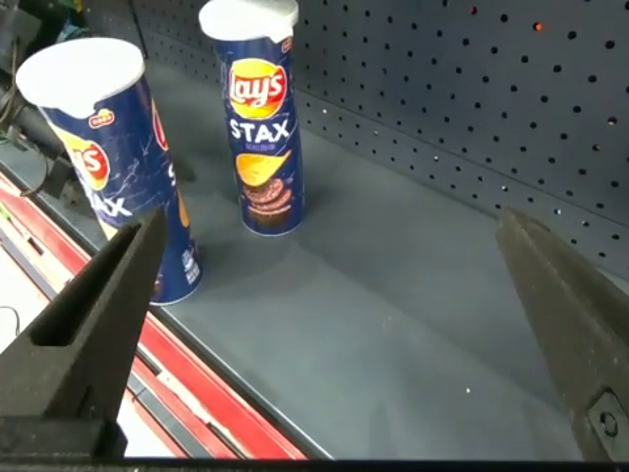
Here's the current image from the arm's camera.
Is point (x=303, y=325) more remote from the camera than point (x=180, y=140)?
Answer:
No.
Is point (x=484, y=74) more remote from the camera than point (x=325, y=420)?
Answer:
Yes.
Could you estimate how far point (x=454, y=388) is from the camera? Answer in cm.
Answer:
32.5 centimetres.
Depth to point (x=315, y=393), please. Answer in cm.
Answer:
31.9 centimetres.
